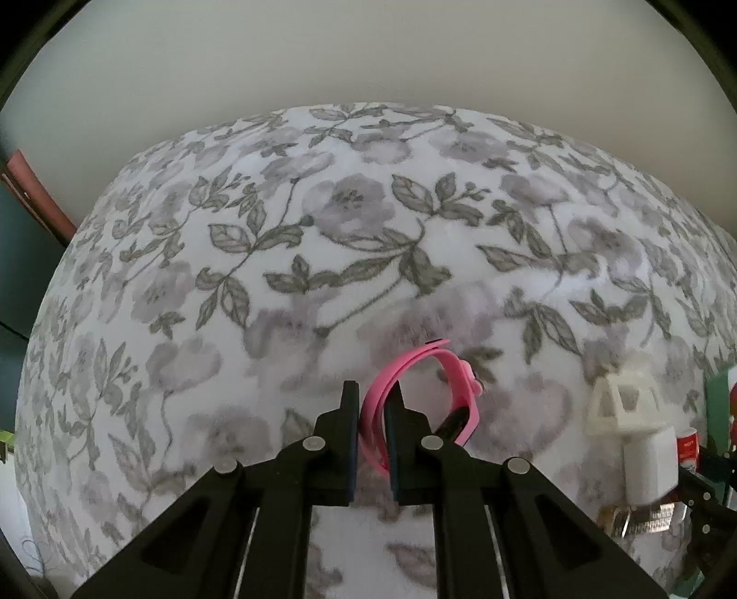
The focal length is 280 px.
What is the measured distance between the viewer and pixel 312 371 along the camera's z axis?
0.15 m

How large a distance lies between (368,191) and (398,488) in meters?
0.20

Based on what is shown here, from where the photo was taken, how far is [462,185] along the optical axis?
0.643 ft

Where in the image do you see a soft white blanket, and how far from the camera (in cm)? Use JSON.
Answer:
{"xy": [359, 231], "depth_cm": 18.5}

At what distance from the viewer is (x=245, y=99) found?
0.29 meters

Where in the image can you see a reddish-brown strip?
[37,194]

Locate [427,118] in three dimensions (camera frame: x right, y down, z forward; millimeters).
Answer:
(64, -214, 245)

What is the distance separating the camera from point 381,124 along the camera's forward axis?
0.25 m

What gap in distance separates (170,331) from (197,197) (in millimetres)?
148

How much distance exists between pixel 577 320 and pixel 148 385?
292mm

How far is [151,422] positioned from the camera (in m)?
0.14

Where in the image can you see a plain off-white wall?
(369, 60)

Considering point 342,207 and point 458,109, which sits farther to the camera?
point 458,109

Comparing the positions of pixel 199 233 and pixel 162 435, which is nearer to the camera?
pixel 162 435

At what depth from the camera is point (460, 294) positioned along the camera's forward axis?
0.480 feet

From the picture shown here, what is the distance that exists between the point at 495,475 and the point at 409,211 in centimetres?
17.2

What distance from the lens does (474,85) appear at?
0.24 m

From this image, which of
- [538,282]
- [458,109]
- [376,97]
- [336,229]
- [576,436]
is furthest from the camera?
[376,97]

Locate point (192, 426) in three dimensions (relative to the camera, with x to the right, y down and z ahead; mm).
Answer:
(-106, 66, 138)

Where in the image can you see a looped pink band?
(454, 369)

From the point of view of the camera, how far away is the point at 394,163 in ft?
0.70
